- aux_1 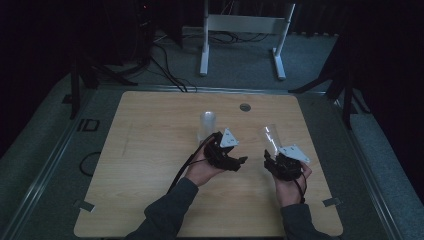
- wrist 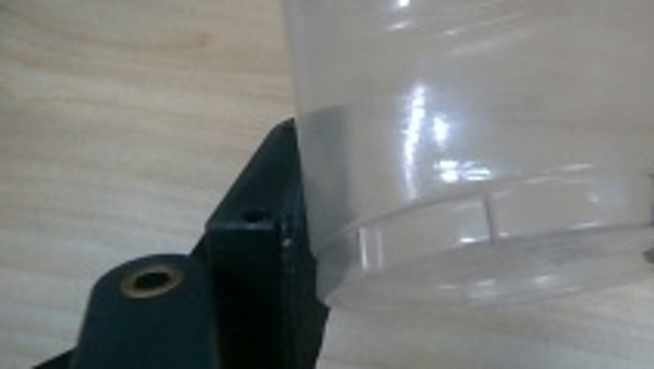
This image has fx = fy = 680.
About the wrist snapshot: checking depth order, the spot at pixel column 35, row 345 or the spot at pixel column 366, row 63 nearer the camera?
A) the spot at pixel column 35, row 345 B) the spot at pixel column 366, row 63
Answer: B
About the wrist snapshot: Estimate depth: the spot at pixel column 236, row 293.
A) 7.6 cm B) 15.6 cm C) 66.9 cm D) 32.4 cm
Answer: A
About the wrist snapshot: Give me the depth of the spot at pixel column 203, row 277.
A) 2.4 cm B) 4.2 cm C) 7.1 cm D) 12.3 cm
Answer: C
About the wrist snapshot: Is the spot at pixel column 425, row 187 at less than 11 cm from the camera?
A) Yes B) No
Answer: A
